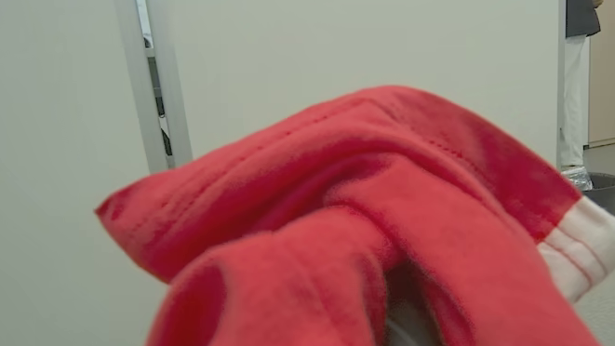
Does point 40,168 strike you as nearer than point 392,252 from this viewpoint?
No

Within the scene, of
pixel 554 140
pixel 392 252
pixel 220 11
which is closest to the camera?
pixel 392 252

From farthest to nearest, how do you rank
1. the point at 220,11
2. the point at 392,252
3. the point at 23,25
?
the point at 220,11, the point at 23,25, the point at 392,252

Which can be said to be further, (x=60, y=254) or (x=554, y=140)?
(x=554, y=140)

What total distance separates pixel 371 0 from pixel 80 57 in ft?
1.909

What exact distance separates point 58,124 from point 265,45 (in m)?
0.402

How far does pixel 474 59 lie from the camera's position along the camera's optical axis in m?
1.099

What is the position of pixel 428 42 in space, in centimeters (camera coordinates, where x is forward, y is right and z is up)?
(105.1, 28.0, 30.1)

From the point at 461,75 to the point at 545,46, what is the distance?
0.922 feet

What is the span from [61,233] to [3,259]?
3.96 inches

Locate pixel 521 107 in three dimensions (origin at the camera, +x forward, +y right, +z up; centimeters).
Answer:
(116.4, 56.2, 17.2)

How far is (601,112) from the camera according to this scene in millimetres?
3527

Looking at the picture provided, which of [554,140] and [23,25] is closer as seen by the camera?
[23,25]

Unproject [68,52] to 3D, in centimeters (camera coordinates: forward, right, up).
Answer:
(82.4, -40.8, 20.5)

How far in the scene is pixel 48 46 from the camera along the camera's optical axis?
2.664ft

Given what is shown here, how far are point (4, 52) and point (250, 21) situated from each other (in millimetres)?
420

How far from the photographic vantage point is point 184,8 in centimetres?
87.5

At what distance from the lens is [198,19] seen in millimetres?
885

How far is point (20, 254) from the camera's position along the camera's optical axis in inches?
32.62

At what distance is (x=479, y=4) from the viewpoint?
3.566 ft

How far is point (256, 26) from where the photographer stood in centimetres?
92.1

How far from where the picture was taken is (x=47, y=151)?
829 mm

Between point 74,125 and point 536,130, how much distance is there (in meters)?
1.084
